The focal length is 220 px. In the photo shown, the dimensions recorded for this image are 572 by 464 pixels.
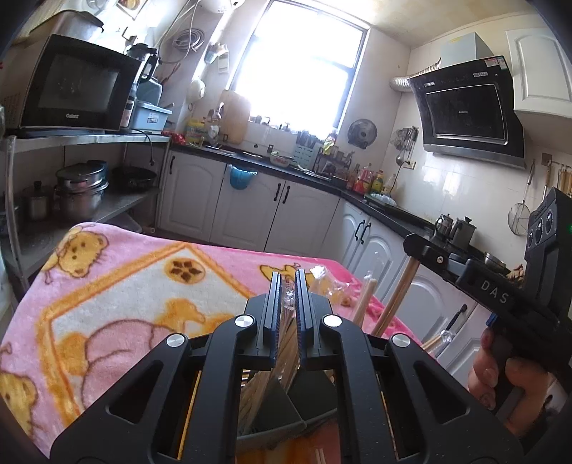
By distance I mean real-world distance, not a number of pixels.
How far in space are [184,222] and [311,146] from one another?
1.279 metres

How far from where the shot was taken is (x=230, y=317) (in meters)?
0.347

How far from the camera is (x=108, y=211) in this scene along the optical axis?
768 millimetres

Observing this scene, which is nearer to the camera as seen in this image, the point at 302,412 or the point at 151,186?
the point at 302,412

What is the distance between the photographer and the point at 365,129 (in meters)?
1.874

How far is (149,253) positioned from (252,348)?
0.457 meters

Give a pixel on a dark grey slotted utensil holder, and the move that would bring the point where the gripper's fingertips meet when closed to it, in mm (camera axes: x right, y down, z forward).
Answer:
[282,410], offset (-2, 121, 9)

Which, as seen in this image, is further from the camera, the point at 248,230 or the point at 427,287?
the point at 248,230

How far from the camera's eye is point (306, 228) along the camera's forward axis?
1.593 meters

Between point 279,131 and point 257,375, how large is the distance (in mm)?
1978

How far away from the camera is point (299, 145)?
1.902 meters

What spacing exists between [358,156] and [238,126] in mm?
1150

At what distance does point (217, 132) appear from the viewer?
1.585 m

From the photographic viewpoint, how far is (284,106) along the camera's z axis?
6.125 feet

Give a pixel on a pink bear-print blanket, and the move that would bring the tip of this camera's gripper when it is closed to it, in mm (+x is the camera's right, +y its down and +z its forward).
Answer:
(118, 296), offset (-280, 81, 147)

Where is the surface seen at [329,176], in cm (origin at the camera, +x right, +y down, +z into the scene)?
(37.7, -44.3, 184.7)

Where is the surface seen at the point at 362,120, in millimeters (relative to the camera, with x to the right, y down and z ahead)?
(738, -1027, 1848)

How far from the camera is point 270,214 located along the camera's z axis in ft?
4.983

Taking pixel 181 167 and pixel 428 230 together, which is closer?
pixel 428 230
